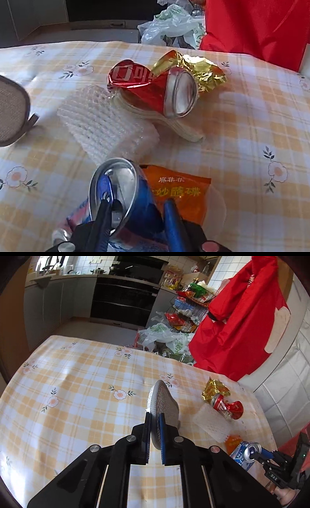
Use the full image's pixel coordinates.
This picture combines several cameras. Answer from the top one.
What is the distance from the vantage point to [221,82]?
0.330 meters

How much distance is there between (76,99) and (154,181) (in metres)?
0.138

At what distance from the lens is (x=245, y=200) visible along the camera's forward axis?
0.701ft

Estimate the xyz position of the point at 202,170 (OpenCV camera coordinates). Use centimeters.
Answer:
(5.4, 4.9, 24.0)

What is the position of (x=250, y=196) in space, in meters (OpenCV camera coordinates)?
(0.105, 0.073, 0.217)

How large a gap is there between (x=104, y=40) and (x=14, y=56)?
4.148 ft

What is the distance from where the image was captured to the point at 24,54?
0.458 m

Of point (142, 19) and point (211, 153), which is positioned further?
point (142, 19)

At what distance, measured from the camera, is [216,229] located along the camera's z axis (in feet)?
0.624

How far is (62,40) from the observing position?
164.4 centimetres

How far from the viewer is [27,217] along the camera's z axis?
0.617 ft

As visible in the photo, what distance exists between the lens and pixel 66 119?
0.257 m

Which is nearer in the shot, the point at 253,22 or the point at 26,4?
the point at 253,22

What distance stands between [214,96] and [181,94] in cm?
13.1

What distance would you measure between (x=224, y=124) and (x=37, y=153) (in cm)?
24.7

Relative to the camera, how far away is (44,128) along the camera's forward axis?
0.279m

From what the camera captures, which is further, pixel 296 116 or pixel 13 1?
pixel 13 1
